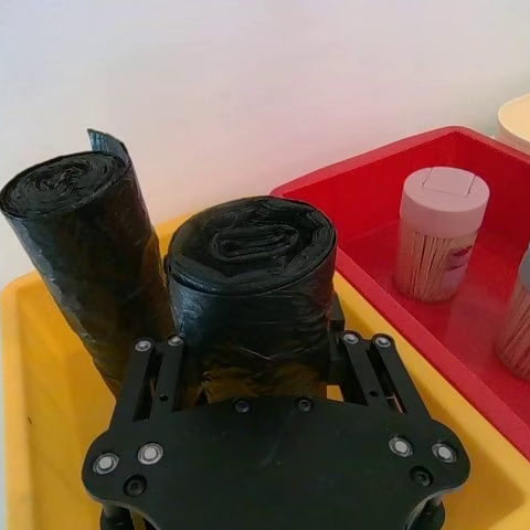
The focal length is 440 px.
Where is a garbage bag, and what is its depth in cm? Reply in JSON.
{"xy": [251, 276], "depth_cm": 12.5}
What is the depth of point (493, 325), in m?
0.281
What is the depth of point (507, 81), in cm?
46.7
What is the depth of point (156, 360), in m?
0.150
